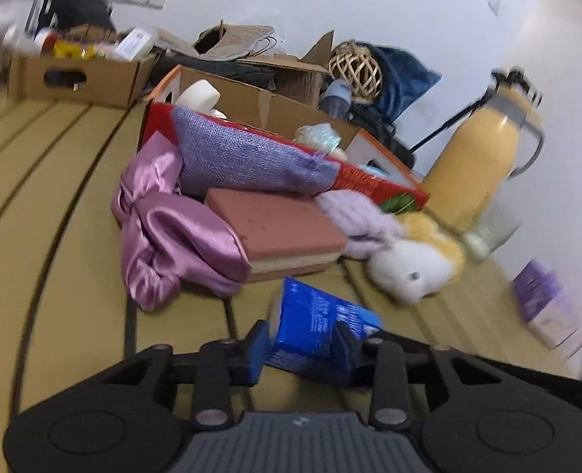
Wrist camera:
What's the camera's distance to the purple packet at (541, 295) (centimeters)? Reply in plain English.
The purple packet at (541, 295) sits about 36.3 cm away.

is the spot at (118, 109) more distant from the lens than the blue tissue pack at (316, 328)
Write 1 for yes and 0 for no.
1

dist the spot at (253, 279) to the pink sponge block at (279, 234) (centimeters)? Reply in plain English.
I get 3.6 cm.

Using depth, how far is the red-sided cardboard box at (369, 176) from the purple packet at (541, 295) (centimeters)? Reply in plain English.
It comes to 36.1 cm.

